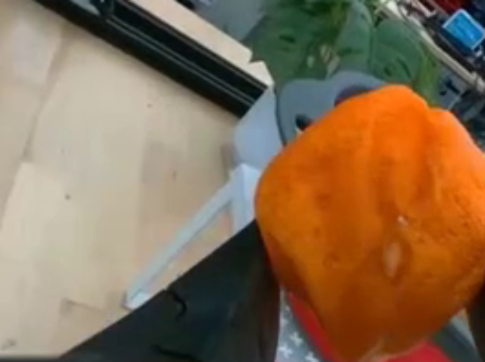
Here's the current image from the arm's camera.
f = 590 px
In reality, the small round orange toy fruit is 3.6 cm wide.
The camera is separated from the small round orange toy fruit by 8.4 cm.
